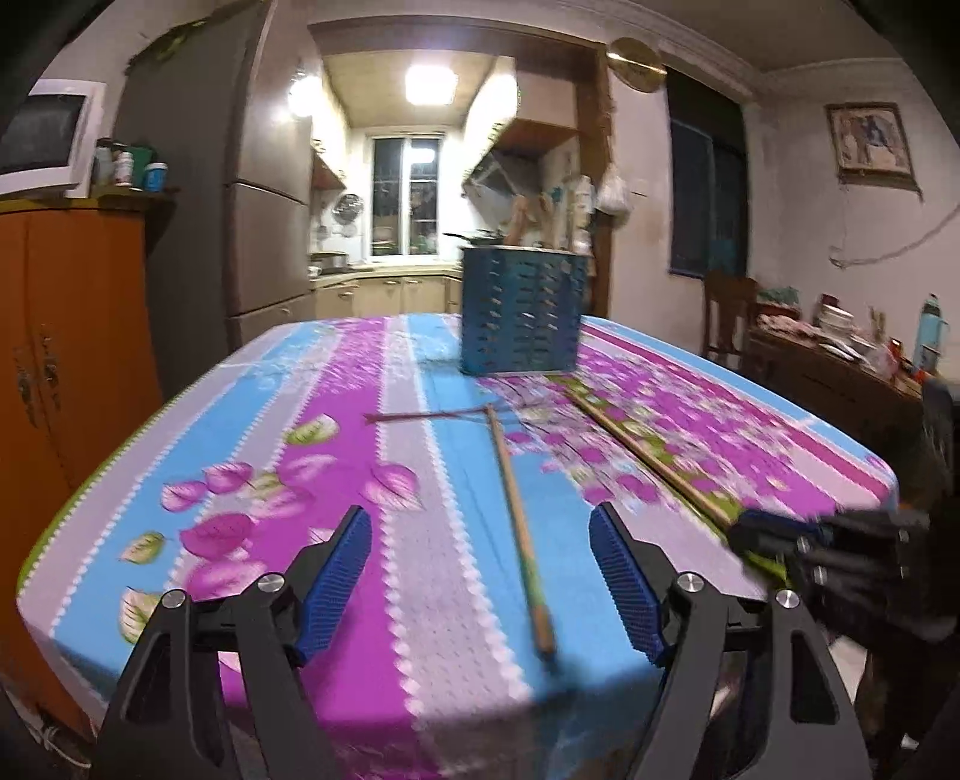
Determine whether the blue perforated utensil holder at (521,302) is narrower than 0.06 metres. no
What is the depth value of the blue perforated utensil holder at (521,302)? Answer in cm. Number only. 37.5
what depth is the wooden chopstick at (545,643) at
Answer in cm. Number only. 11.5
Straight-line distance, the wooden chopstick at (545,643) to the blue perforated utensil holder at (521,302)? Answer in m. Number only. 0.327
